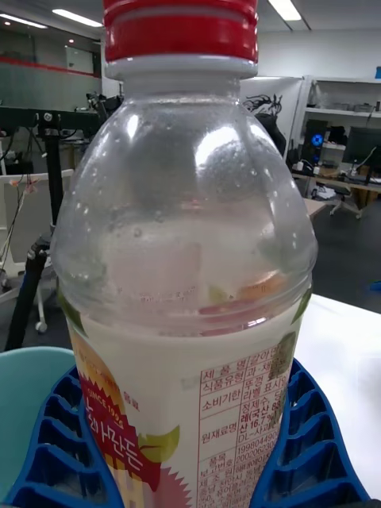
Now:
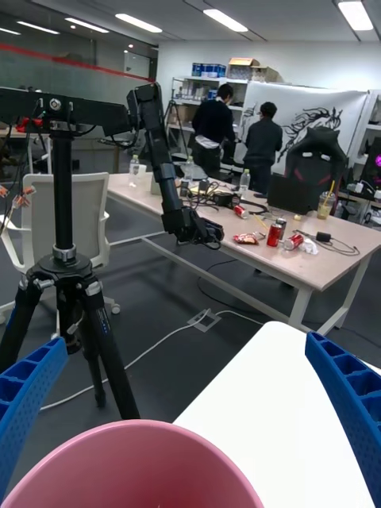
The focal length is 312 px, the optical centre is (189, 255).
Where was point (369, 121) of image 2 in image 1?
[307, 105]
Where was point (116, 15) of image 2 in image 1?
[53, 11]
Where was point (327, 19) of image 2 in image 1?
[259, 11]
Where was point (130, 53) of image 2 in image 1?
[71, 48]
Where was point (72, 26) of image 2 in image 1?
[7, 22]
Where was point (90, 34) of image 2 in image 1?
[27, 30]
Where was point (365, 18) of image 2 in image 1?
[292, 10]
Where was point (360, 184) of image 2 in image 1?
[301, 163]
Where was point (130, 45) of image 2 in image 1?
[70, 40]
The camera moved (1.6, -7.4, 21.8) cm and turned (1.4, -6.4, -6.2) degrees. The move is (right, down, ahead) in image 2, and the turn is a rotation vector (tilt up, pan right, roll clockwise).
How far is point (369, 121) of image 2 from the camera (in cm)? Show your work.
Same point in image 1: (307, 105)
Lens distortion: small
Corrected for the turn = (307, 105) rotated by (-1.4, 6.4, 6.2) degrees = (363, 123)
Disparity in x = 363 - 369 = -6 px, too small to triangulate
Estimated depth ≈ 526.9 cm
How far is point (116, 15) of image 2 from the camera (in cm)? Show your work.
Same point in image 1: (53, 11)
Lens distortion: small
Corrected for the turn = (53, 11) rotated by (-1.4, 6.4, 6.2) degrees = (120, 21)
Disparity in y = 21 - 15 = 6 px, too small to triangulate
Estimated depth ≈ 592.1 cm
